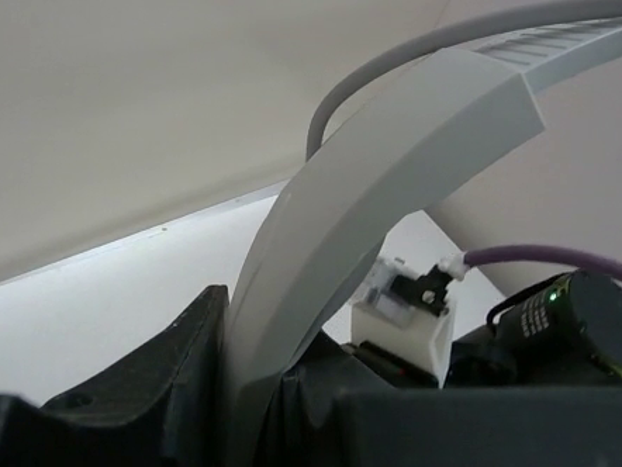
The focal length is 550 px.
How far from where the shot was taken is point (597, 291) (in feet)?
0.958

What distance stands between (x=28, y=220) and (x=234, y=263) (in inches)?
10.74

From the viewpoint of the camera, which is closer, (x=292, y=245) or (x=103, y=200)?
(x=292, y=245)

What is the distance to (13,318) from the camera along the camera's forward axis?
2.054 ft

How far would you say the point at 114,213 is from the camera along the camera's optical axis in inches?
27.89

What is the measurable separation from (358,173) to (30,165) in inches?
22.21

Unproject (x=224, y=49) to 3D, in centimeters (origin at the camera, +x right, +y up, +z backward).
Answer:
(-9.7, 20.4, -60.8)

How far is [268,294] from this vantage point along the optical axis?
0.088 metres

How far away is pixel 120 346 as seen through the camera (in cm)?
64.5

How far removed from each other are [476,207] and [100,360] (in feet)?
2.048

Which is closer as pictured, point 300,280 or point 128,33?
point 300,280

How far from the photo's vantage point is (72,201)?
0.641 metres

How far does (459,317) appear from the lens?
83.5 centimetres

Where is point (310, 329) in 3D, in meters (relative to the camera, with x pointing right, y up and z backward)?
(0.000, -0.016, -0.089)

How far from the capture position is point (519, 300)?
0.326 metres

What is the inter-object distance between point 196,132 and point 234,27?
5.89 inches

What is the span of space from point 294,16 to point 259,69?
7.6 cm

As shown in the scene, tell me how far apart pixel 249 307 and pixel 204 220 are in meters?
0.731

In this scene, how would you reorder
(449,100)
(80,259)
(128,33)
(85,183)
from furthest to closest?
(80,259)
(85,183)
(128,33)
(449,100)

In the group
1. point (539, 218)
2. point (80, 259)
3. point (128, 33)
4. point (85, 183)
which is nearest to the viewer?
point (128, 33)

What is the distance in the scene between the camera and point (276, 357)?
88 mm

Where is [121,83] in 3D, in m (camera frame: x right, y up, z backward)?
(-0.194, 0.153, -0.553)

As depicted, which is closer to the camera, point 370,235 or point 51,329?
point 370,235
